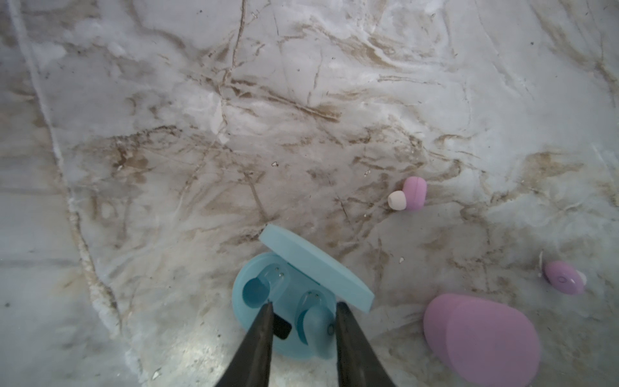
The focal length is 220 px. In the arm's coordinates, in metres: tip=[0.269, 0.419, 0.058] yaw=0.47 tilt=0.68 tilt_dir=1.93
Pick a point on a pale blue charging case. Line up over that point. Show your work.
Pale blue charging case: pixel (279, 301)
Spot straight below the gripper: (298, 302)
Gap right in the image ≈ -0.011 m
Gap up in the image ≈ 0.000 m
Image right, in the arm's axes = (cos(yaw), sin(yaw)) = (cos(0.47), sin(0.47)) = (0.892, 0.453)
Image up, in the arm's axes = (-sin(yaw), cos(yaw)) = (-0.453, 0.892)
Move = gap right × image right + gap up × image up = -0.011 × (0.892, 0.453) + 0.000 × (-0.453, 0.892) = (-0.010, -0.005) m
New position = tip + move = (0.269, 0.419) + (-0.010, -0.005) = (0.259, 0.414) m
Distance to move = √((-0.010)² + (-0.005)²) = 0.011 m
Lined up already (within 0.02 m)? 0.011 < 0.02, so yes
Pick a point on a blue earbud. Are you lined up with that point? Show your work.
Blue earbud: pixel (314, 326)
Spot straight below the gripper: (298, 302)
Gap right in the image ≈ 0.006 m
Gap up in the image ≈ -0.006 m
Image right, in the arm's axes = (cos(yaw), sin(yaw)) = (cos(0.47), sin(0.47)) = (0.892, 0.453)
Image up, in the arm's axes = (-sin(yaw), cos(yaw)) = (-0.453, 0.892)
Move = gap right × image right + gap up × image up = 0.006 × (0.892, 0.453) + (-0.006) × (-0.453, 0.892) = (0.008, -0.003) m
New position = tip + move = (0.269, 0.419) + (0.008, -0.003) = (0.277, 0.416) m
Distance to move = √(0.008² + (-0.003)²) = 0.009 m
Lined up (within 0.02 m)? 0.009 < 0.02, so yes
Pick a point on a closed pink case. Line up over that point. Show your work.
Closed pink case: pixel (482, 338)
Spot straight below the gripper: (298, 302)
Gap right in the image ≈ 0.100 m
Gap up in the image ≈ -0.019 m
Image right, in the arm's axes = (cos(yaw), sin(yaw)) = (cos(0.47), sin(0.47)) = (0.892, 0.453)
Image up, in the arm's axes = (-sin(yaw), cos(yaw)) = (-0.453, 0.892)
Move = gap right × image right + gap up × image up = 0.100 × (0.892, 0.453) + (-0.019) × (-0.453, 0.892) = (0.098, 0.028) m
New position = tip + move = (0.269, 0.419) + (0.098, 0.028) = (0.367, 0.447) m
Distance to move = √(0.098² + 0.028²) = 0.102 m
Lined up already (within 0.02 m)? 0.102 ≥ 0.02, so no
